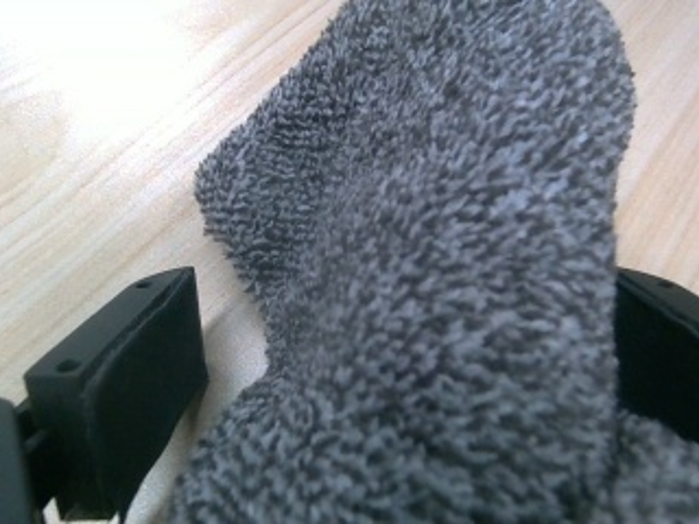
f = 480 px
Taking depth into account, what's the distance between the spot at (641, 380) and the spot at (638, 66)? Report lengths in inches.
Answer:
5
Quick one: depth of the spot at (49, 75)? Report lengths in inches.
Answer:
6
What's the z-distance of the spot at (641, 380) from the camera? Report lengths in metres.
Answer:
0.08
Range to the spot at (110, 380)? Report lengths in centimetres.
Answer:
6
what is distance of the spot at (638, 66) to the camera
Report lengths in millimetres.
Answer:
151
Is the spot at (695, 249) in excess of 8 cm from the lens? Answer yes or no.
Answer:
yes
